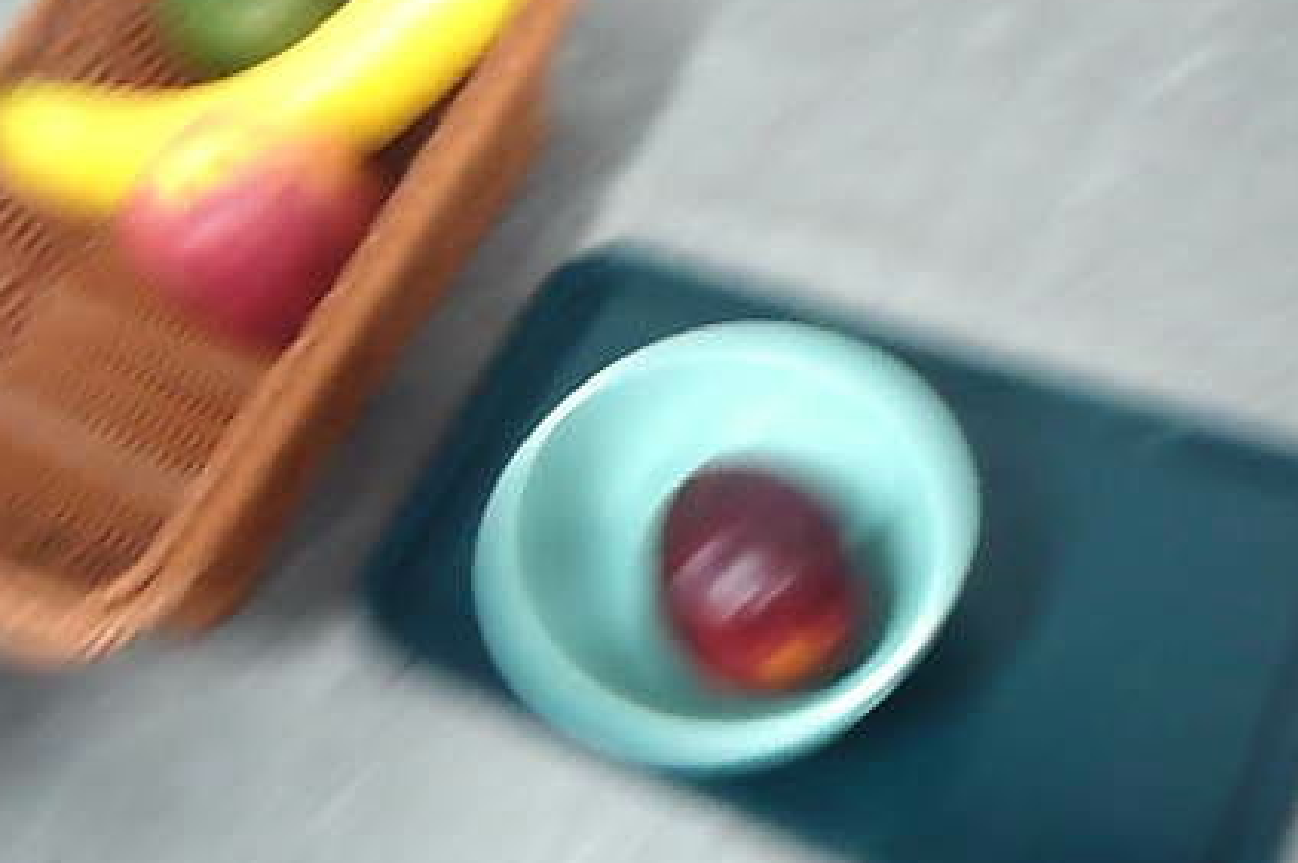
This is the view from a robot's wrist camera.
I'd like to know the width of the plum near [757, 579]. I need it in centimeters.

4.9 centimeters

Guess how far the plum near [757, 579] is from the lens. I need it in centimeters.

33.9 centimeters

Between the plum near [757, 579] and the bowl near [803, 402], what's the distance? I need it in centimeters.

6.3 centimeters

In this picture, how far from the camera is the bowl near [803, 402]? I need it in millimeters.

375 millimeters

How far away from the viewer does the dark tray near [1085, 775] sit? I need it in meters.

0.358 meters

